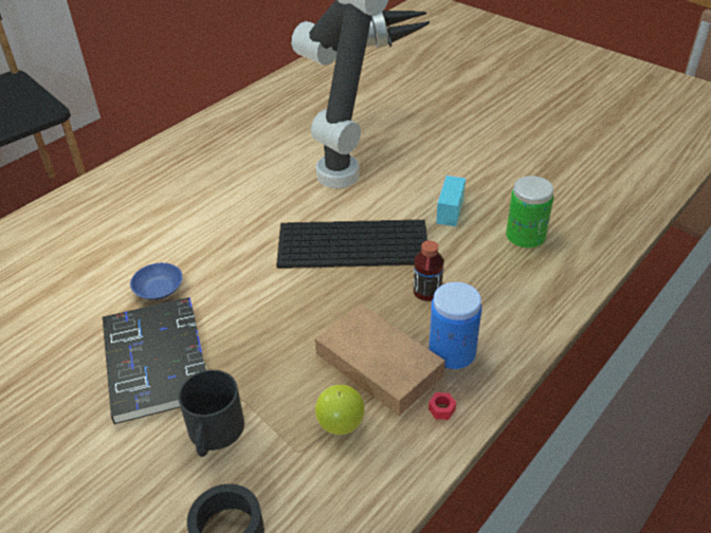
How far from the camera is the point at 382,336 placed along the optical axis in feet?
4.23

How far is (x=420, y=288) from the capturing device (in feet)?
4.57

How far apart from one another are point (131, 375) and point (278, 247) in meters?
0.39

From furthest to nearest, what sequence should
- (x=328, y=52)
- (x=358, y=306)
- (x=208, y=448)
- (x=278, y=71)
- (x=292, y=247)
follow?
1. (x=278, y=71)
2. (x=328, y=52)
3. (x=292, y=247)
4. (x=358, y=306)
5. (x=208, y=448)

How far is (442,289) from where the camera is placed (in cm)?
123.7

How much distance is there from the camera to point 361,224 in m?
1.55

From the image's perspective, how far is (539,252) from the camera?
1506 mm

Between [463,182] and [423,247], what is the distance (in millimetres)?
300

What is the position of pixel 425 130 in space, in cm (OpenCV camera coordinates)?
(17.2, -33.2, 184.3)

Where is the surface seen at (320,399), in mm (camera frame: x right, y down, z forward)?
(-55, 206, 1174)

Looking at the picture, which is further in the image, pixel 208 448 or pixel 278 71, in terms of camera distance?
pixel 278 71

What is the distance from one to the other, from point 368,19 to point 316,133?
262mm

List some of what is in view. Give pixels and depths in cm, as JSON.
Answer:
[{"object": "mug", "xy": [210, 400], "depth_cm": 123.4}, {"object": "jar", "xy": [529, 212], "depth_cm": 144.8}, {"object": "bowl", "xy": [156, 280], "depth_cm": 146.4}, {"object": "block", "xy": [451, 201], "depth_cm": 154.2}]

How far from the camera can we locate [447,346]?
124.5 centimetres

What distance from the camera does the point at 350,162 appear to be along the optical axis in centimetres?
168.9

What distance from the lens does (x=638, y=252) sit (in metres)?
1.50

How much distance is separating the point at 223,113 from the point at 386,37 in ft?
1.62

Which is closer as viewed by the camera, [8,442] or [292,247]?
[8,442]
